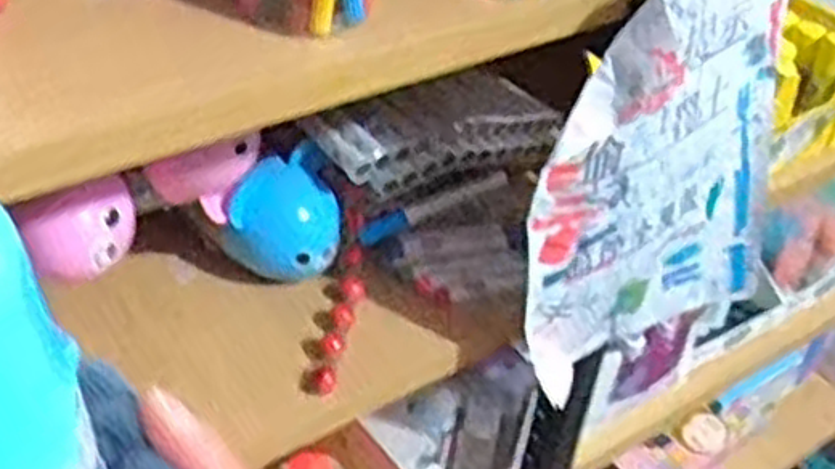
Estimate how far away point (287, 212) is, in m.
0.658
